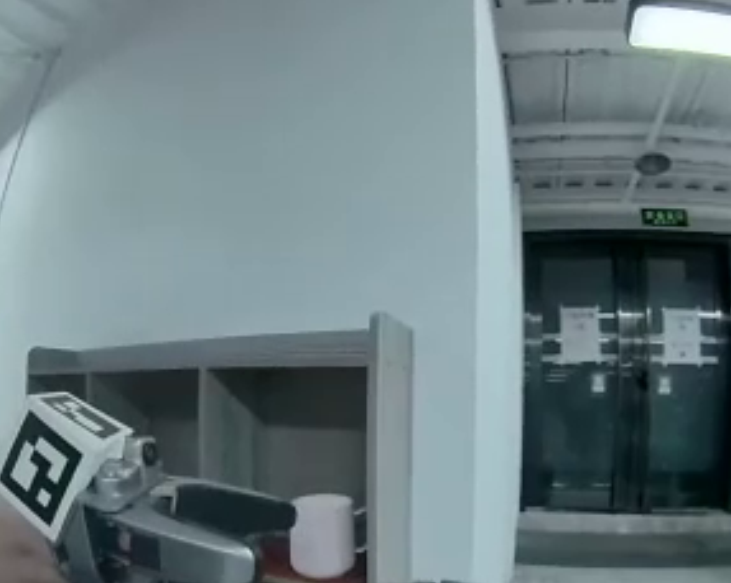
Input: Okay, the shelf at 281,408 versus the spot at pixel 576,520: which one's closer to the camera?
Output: shelf at 281,408
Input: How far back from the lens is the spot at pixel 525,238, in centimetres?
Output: 319.5
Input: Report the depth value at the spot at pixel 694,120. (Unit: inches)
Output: 69.3
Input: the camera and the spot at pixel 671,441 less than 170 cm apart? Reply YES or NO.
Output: NO
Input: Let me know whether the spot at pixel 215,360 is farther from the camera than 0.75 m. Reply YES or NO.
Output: NO
